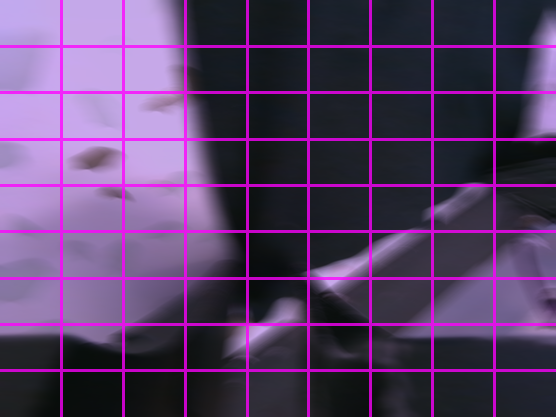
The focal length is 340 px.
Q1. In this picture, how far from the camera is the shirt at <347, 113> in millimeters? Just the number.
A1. 145

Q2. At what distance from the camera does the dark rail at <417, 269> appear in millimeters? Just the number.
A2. 266

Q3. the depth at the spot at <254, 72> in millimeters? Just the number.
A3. 111

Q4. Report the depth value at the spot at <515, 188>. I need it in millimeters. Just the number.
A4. 218

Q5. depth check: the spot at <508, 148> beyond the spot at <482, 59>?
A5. yes

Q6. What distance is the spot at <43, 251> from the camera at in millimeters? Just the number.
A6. 101

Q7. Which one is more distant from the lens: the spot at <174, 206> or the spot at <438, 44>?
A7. spot at <438, 44>

